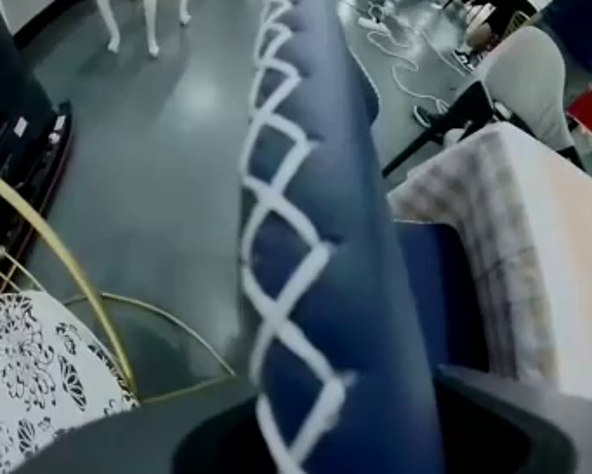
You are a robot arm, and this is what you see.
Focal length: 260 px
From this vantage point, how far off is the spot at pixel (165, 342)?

around 73.5 centimetres

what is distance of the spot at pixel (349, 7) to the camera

around 160.9 centimetres

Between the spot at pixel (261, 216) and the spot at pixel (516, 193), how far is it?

around 42.1 centimetres

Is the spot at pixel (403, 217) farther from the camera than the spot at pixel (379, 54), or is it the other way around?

the spot at pixel (379, 54)

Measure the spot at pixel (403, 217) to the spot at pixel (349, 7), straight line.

around 195.4 centimetres

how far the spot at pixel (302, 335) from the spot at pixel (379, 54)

around 189.7 centimetres

